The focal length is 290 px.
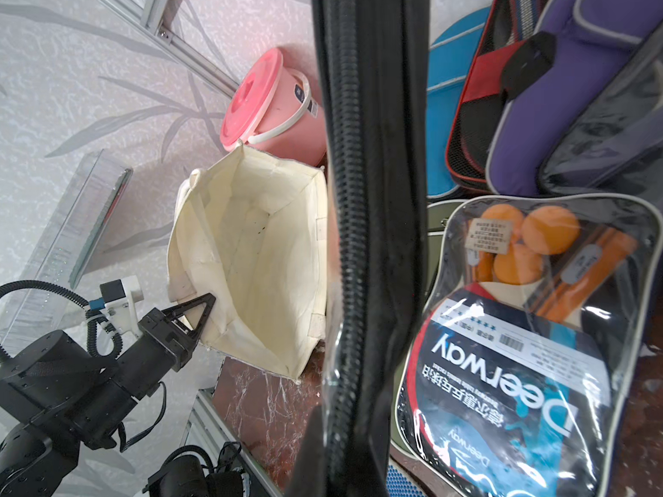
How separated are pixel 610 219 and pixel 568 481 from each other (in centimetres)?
18.3

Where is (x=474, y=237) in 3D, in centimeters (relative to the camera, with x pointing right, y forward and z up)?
(14.4, 29.0, 1.0)

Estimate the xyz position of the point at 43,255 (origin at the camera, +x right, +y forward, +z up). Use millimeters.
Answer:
(-557, 561, -13)

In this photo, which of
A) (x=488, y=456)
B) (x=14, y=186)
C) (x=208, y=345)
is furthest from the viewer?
(x=14, y=186)

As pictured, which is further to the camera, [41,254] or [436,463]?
[41,254]

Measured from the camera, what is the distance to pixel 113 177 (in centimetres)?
58.9

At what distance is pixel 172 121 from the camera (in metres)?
0.702

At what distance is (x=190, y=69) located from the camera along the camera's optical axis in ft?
2.366

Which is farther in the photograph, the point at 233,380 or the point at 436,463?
the point at 233,380

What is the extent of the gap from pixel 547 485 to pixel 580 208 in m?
0.202

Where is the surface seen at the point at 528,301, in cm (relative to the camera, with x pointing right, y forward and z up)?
(17.4, 25.3, -4.4)

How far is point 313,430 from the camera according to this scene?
7.5 cm

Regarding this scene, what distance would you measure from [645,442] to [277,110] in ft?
2.050

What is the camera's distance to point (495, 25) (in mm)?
364

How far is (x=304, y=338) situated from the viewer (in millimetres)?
497

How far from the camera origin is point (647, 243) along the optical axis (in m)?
0.196

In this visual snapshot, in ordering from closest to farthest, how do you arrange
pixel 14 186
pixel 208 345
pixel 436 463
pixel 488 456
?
1. pixel 488 456
2. pixel 436 463
3. pixel 208 345
4. pixel 14 186

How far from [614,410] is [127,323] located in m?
0.502

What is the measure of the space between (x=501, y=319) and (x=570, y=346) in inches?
2.07

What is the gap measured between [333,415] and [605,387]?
0.239 meters

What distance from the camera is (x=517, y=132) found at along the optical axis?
30.4cm

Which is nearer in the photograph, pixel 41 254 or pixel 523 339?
pixel 523 339

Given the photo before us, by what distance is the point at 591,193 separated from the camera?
238mm
